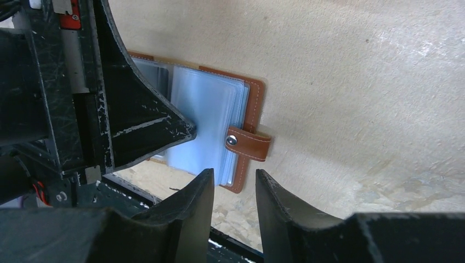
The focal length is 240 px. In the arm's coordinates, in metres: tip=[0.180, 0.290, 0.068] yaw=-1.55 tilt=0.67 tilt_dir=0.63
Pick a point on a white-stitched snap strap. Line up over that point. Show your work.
White-stitched snap strap: pixel (249, 143)
Where the gripper would land: (258, 153)
Error right in the picture ≈ -0.007 m
Error up in the picture ≈ 0.007 m
Picture right, in the arm's axes = (cos(yaw), sin(yaw)) = (cos(-1.55), sin(-1.55)) = (0.021, -1.000)
Picture up, in the arm's axes = (-sin(yaw), cos(yaw)) = (1.000, 0.021)
Move = error right × picture right + error up × picture up = -0.007 × (0.021, -1.000) + 0.007 × (1.000, 0.021) = (0.007, 0.007) m
Goal = tip + move = (0.180, 0.290) + (0.007, 0.007) = (0.187, 0.297) m
Distance to move = √(0.007² + 0.007²) = 0.010 m
Already lined up (within 0.02 m)? 0.010 < 0.02, so yes
